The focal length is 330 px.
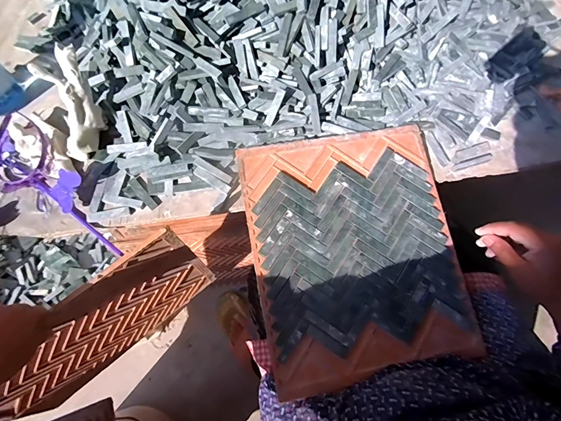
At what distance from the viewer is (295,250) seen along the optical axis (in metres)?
0.47

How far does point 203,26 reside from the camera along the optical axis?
0.50 m

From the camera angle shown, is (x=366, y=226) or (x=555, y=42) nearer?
(x=366, y=226)

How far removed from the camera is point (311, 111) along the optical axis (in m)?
0.53

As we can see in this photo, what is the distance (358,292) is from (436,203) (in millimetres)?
183

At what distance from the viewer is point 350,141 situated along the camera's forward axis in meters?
0.51

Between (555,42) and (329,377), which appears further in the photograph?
(555,42)

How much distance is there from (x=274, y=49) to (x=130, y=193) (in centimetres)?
32.3

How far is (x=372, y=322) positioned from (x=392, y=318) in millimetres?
28

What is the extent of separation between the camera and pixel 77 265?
0.89m

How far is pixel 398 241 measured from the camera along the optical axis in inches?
18.93

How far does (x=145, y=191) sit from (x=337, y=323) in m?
0.35

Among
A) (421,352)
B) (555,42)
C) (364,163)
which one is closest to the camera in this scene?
(421,352)

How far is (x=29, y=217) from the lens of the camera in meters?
0.49

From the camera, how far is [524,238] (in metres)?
0.38

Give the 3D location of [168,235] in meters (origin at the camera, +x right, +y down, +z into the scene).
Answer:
(-0.142, 0.031, 0.415)

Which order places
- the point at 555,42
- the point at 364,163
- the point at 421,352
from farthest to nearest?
the point at 555,42 → the point at 364,163 → the point at 421,352

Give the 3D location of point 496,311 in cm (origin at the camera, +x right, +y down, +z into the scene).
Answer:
(31.6, 14.8, 47.8)

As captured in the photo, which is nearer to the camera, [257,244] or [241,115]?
[257,244]

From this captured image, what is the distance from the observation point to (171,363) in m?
0.87

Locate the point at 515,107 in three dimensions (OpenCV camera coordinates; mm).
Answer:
(400, -176, 555)

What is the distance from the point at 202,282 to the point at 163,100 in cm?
33.8

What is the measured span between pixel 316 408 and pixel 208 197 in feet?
1.09
